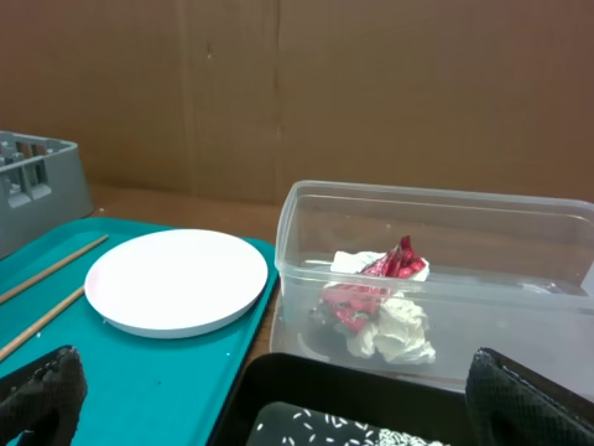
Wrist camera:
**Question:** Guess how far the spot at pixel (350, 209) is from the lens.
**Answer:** The camera is 44.8 centimetres from the spot at pixel (350, 209).

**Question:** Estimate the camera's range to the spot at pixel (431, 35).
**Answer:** About 50.6 centimetres.

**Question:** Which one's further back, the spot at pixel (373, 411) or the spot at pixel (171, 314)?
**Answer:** That's the spot at pixel (171, 314).

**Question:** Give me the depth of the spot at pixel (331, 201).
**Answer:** Approximately 44.4 centimetres.

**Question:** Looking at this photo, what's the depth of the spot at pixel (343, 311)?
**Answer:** Approximately 30.4 centimetres.

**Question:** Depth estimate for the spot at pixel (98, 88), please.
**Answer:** That's 62.2 centimetres.

